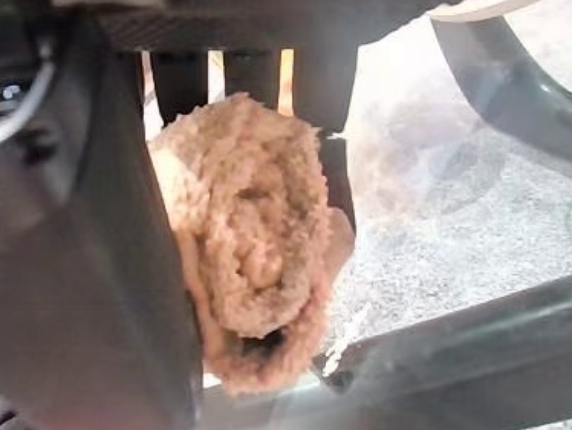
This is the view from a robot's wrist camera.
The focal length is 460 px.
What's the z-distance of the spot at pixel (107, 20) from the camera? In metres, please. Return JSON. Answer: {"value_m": 0.060}
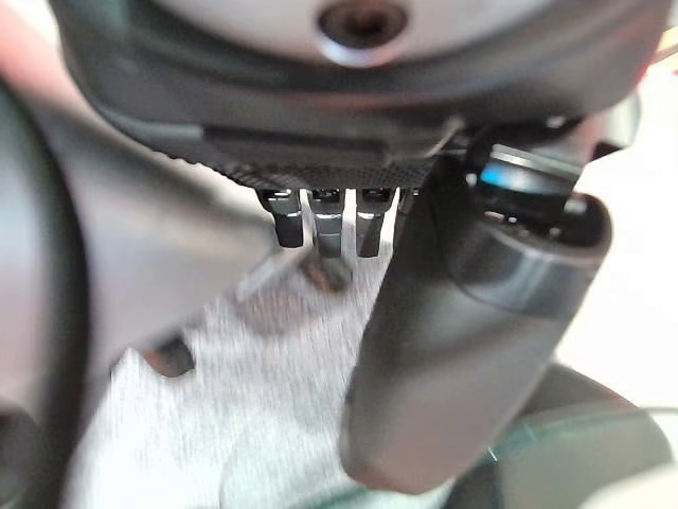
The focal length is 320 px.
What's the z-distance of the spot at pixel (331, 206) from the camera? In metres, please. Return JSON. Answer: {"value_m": 0.150}
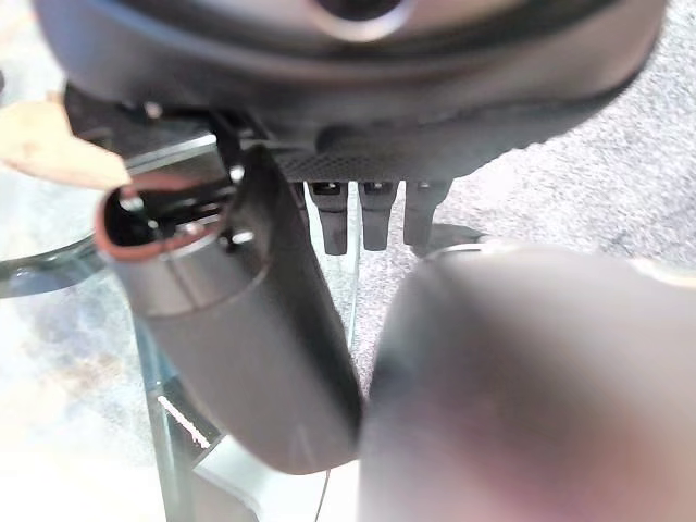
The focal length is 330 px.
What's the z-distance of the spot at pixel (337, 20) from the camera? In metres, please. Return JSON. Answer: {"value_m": 0.043}
